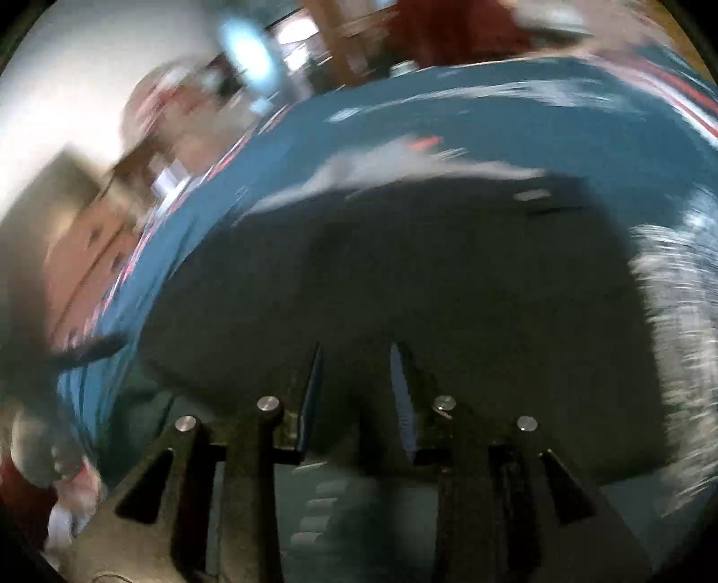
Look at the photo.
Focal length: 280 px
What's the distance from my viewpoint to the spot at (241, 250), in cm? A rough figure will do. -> 35 cm or so.
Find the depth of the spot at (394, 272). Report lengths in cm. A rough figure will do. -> I'd say 22 cm.
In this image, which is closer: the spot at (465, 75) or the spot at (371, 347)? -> The spot at (371, 347), it seems.
